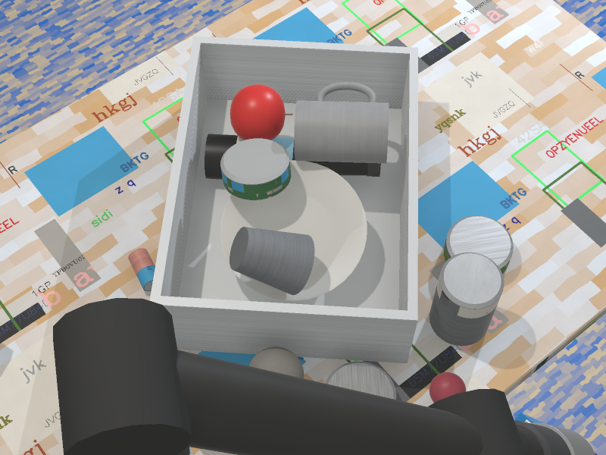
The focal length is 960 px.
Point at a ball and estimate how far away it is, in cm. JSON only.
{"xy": [445, 386], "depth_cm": 110.3}
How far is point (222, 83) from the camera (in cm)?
134.0
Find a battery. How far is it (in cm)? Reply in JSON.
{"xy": [142, 268], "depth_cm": 120.1}
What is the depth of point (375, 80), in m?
1.312
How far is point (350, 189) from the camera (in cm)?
119.8
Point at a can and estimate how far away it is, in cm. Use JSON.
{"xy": [480, 240], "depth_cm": 121.4}
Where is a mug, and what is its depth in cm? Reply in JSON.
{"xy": [342, 128], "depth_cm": 116.7}
